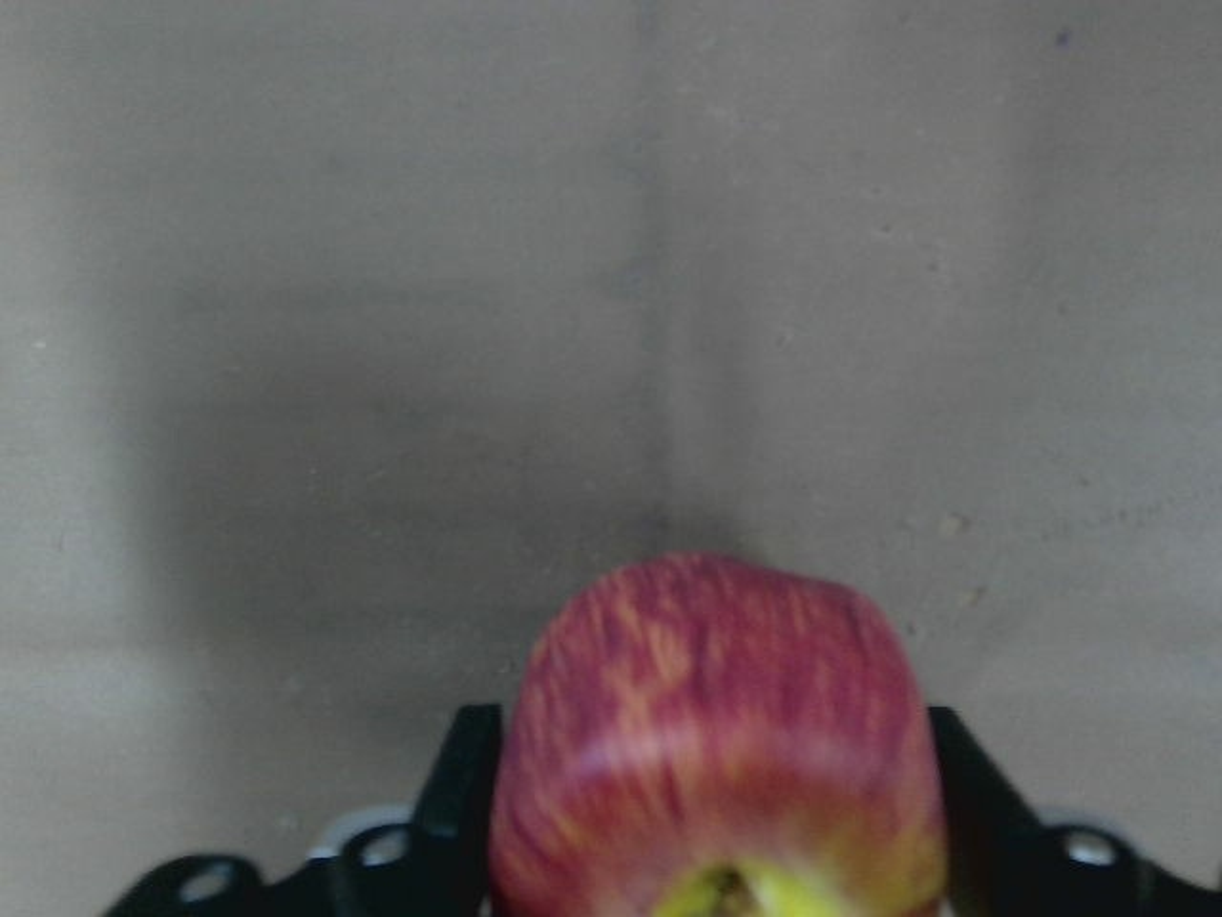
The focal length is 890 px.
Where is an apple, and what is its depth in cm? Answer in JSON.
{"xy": [718, 755], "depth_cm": 10.4}
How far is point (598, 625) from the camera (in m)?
0.12
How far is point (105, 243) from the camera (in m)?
0.14
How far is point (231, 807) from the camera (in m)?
0.17
